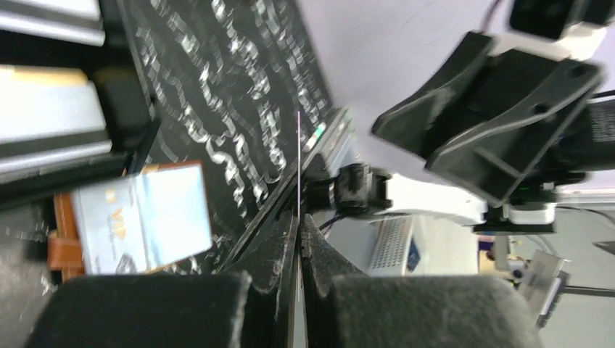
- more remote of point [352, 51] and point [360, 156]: point [360, 156]
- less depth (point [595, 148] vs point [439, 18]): point [595, 148]
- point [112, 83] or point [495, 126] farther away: point [112, 83]
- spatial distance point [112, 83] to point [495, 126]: 27 cm
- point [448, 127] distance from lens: 23 cm
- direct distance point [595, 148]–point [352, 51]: 51 cm
